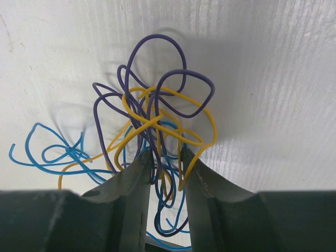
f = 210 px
Pixel column 199, row 44 nearer to the lens than pixel column 281, row 183? yes
Which has the larger depth value, pixel column 87, row 20 or pixel column 130, row 222? pixel column 87, row 20
How far from the camera would you say pixel column 49, row 9 is in inches? Digits only. 4.6
Which is farther from the spot the photo was taken from, pixel column 124, row 239 or pixel column 161, row 30? pixel column 161, row 30
In three-dimensional space, how far apart are pixel column 49, row 9 and pixel column 124, row 239 in inches? Digits only. 5.1
